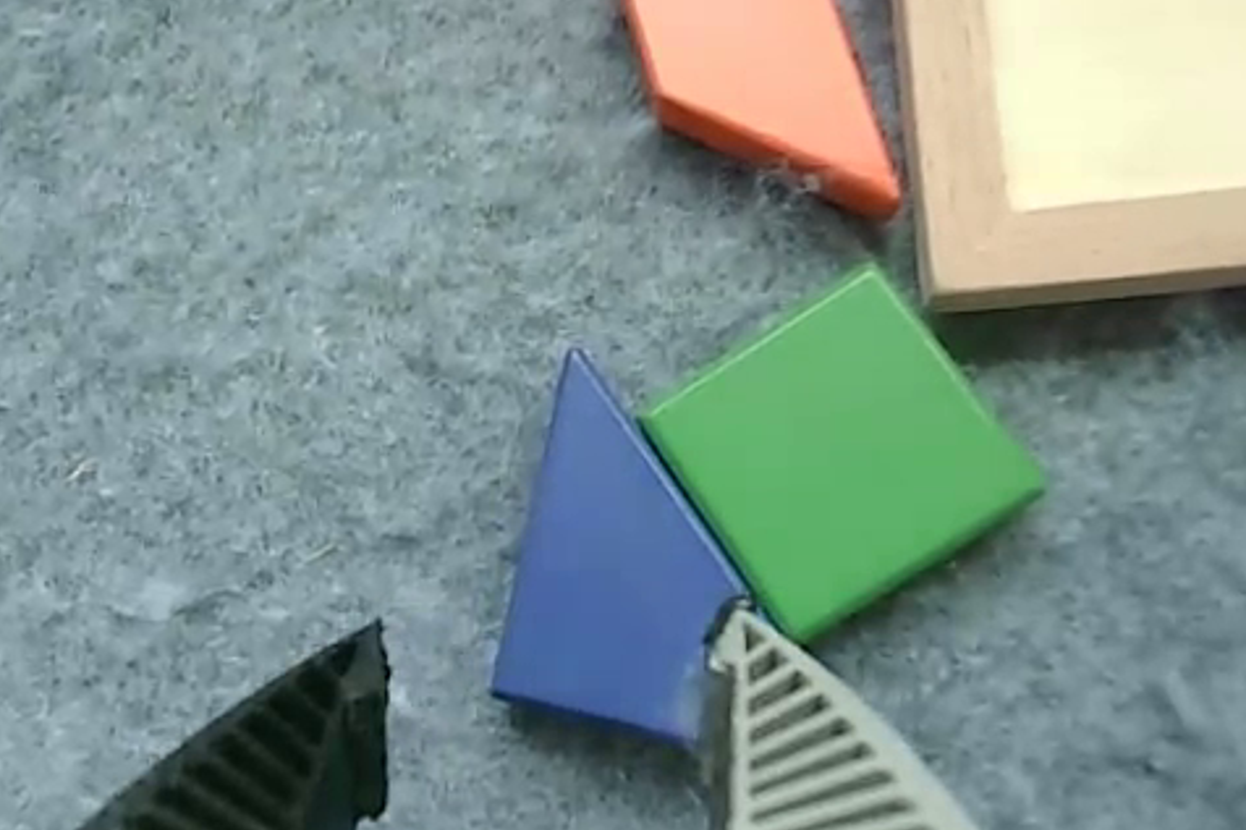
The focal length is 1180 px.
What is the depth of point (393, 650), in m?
0.16
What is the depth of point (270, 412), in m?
0.17
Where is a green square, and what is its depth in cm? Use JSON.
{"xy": [844, 451], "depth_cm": 14.3}
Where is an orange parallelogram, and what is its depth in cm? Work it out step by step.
Position in the image: (736, 17)
Edges: (641, 70), (834, 3)
Span in pixels = sqrt((834 - 641)^2 + (70 - 3)^2) = 204 px
Real span: about 2.6 cm
Depth = focal length * real span / span in pixels = 1180 * 2.6 / 204 = 15.0 cm
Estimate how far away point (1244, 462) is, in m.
0.14
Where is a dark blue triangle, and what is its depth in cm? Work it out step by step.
Position in the image: (608, 564)
Edges: (527, 524), (736, 573)
Span in pixels = sqrt((736 - 527)^2 + (573 - 524)^2) = 215 px
Real span: about 2.6 cm
Depth = focal length * real span / span in pixels = 1180 * 2.6 / 215 = 14.3 cm
